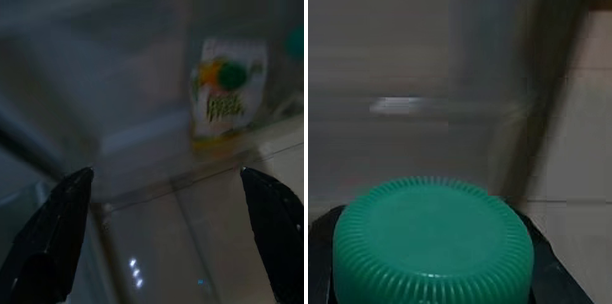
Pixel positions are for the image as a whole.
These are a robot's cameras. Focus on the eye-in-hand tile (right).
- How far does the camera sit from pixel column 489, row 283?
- 6.5 cm
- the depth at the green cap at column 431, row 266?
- 6.5 cm
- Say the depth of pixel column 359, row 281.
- 6.5 cm
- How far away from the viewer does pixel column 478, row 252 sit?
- 6.8 cm
